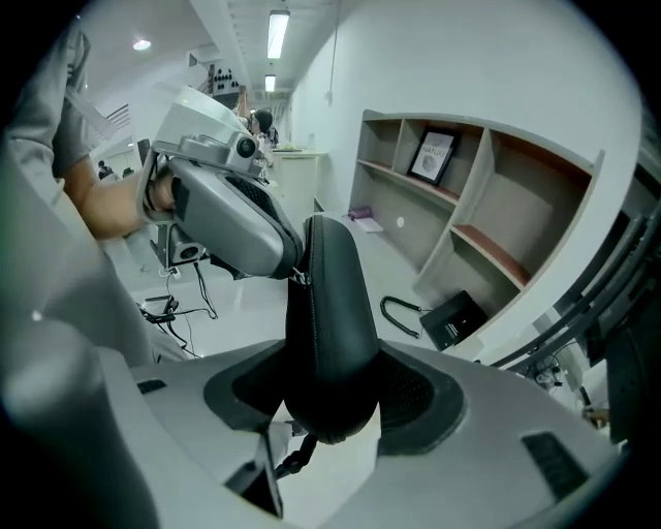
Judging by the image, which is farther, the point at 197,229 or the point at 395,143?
the point at 395,143

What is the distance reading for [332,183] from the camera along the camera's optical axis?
1462 mm

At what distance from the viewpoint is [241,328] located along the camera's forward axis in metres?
0.39

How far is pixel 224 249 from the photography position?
0.06 meters

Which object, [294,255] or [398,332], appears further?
[398,332]

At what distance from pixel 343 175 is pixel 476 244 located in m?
1.18

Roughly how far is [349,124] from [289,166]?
57.5cm

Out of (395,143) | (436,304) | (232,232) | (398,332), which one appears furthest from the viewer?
(395,143)

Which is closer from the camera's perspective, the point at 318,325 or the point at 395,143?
the point at 318,325

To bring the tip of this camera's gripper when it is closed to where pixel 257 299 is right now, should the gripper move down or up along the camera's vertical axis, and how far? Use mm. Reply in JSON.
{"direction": "down", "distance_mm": 56}

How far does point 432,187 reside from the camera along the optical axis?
0.42m

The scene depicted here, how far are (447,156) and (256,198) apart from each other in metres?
0.62

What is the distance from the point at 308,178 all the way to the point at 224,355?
56.01 inches

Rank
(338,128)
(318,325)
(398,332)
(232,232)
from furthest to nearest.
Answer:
(338,128), (398,332), (318,325), (232,232)

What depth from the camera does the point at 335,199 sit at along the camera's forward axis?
1457 millimetres

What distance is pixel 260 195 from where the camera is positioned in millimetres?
105

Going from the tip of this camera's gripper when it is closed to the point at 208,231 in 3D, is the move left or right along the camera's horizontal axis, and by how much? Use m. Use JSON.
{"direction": "left", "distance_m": 0.050}

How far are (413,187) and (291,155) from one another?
3.051 ft

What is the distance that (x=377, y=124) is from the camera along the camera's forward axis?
62.3cm

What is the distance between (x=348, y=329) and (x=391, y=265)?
0.62m

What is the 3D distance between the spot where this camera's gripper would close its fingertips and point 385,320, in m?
0.41

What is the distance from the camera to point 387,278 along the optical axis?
0.60m

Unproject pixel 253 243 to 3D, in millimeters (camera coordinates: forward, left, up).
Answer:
(63, 33, 9)

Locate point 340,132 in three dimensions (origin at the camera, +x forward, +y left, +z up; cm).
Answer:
(110.8, -7.7, 113.6)

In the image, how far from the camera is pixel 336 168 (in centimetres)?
131.6

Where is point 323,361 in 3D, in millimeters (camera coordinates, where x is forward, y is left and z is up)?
(83, 4, -56)

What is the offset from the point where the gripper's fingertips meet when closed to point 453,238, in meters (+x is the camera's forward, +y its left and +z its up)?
(0.315, -0.398, 0.139)
